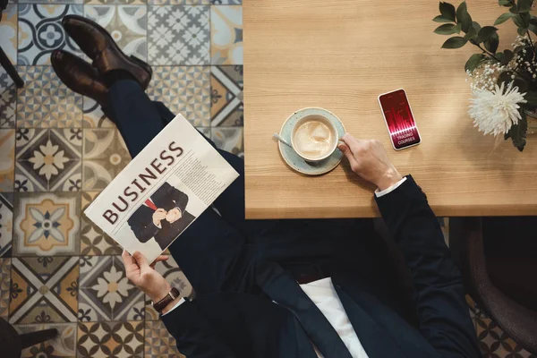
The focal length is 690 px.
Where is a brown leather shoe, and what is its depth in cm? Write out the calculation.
Pixel: (105, 49)
Opposite edges: (63, 19), (149, 82)
Apparent size = sqrt((149 - 63)^2 + (82 - 19)^2) = 107 px
True size ≈ 33.0 cm
Distance = focal length * true size / apparent size = 690 * 33.0 / 107 = 212.8 cm
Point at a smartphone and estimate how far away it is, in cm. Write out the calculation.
Pixel: (399, 119)
Opposite edges: (389, 92), (408, 146)
Apparent size = sqrt((408 - 389)^2 + (146 - 92)^2) = 57 px
True size ≈ 12.9 cm
Distance = focal length * true size / apparent size = 690 * 12.9 / 57 = 156.2 cm
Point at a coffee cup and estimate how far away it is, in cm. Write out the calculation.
Pixel: (314, 138)
Opposite edges: (309, 115), (319, 161)
Apparent size = sqrt((319 - 309)^2 + (161 - 115)^2) = 47 px
True size ≈ 10.8 cm
Distance = focal length * true size / apparent size = 690 * 10.8 / 47 = 158.6 cm
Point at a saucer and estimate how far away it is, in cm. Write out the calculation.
Pixel: (296, 157)
Opposite edges: (307, 108), (311, 174)
Apparent size = sqrt((311 - 307)^2 + (174 - 108)^2) = 66 px
True size ≈ 15.0 cm
Distance = focal length * true size / apparent size = 690 * 15.0 / 66 = 156.8 cm
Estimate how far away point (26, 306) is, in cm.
222.1
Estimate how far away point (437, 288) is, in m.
1.610
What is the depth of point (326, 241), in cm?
177.0
